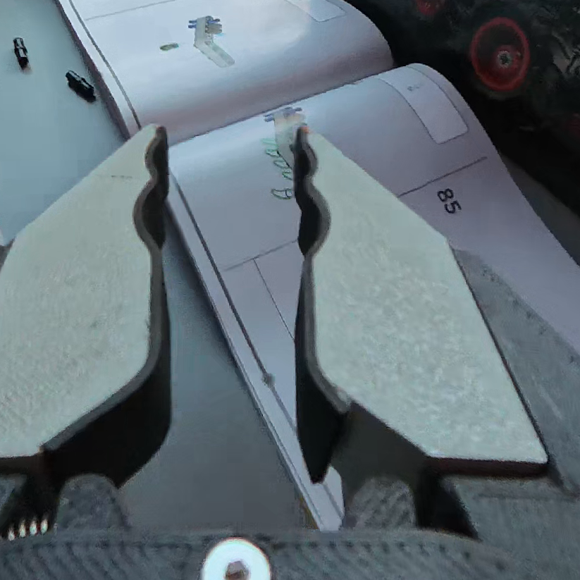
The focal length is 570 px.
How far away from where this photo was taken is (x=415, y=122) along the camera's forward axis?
0.22 metres

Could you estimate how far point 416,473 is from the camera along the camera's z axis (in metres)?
0.07

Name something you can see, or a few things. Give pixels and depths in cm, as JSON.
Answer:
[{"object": "booklet", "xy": [216, 22], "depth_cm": 25.1}]

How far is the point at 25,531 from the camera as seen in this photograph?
65mm

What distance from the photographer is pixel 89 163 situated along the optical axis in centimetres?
21.9

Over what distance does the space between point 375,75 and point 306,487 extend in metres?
0.16

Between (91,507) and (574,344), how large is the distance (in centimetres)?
18.0

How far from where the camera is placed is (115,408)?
0.230 feet

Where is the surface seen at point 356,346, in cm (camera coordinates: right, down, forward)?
(0.8, 0.7, 8.1)

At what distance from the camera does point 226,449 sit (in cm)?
17.6

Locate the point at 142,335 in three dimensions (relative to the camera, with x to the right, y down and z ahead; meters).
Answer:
(-0.021, 0.006, 0.079)

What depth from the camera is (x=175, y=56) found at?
23.2 centimetres

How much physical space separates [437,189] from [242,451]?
11.6cm

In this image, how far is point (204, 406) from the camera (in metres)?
0.18
